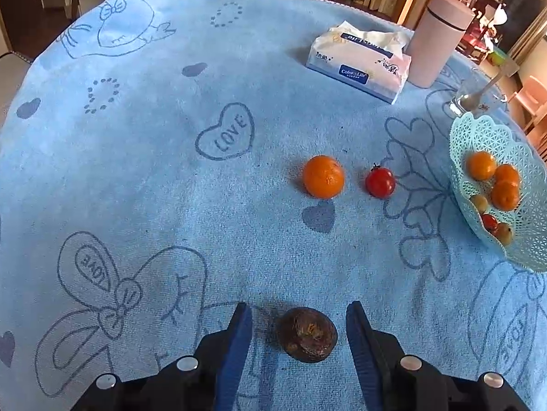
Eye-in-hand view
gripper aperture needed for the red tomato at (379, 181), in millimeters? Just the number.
30
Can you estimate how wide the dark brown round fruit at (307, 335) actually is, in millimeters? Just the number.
42
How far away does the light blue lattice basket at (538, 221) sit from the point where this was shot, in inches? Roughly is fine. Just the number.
11
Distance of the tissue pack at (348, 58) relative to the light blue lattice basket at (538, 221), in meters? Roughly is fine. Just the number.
0.33
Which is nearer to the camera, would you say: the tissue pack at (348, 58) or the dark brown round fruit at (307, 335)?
dark brown round fruit
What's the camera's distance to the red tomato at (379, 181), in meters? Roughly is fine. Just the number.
0.26
